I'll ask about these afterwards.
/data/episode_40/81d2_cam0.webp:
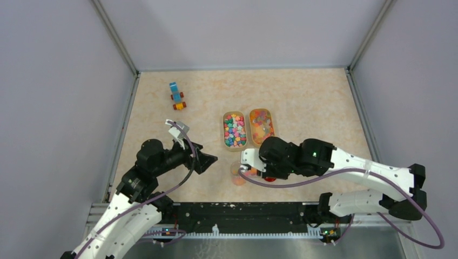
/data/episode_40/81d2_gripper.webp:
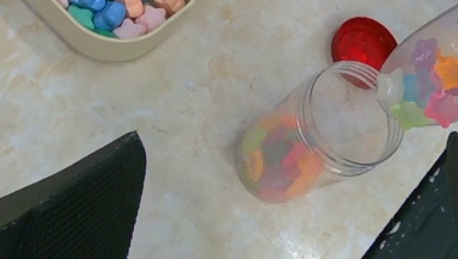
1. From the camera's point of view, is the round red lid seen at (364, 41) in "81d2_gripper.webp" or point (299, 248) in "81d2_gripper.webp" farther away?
the round red lid seen at (364, 41) in "81d2_gripper.webp"
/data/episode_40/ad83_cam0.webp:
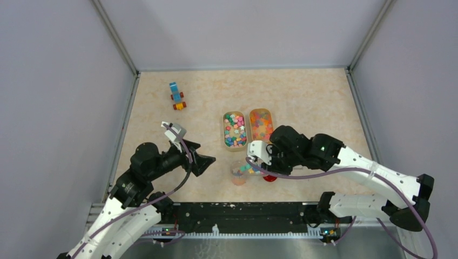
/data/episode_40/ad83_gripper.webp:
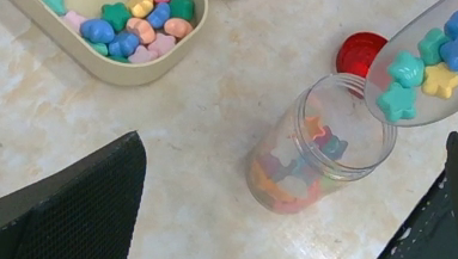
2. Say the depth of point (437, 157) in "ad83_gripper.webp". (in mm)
444 millimeters
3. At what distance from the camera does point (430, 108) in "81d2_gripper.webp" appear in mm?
266 millimeters
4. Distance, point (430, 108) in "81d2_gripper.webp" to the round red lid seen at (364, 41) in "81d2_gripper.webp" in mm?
184 millimeters
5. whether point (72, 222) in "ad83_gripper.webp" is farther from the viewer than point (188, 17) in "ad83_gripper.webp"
nope
